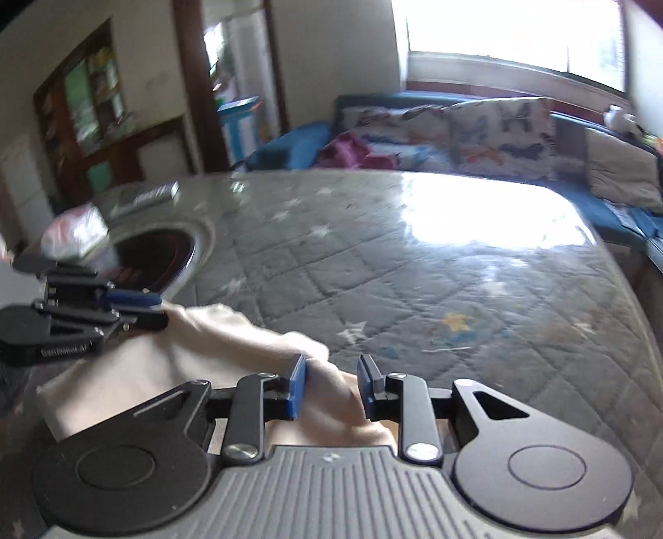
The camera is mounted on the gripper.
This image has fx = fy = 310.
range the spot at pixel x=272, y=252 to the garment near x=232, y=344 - 16.1 centimetres
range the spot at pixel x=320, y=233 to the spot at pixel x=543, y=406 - 28.3 centimetres
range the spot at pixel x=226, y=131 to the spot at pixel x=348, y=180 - 290.7 centimetres
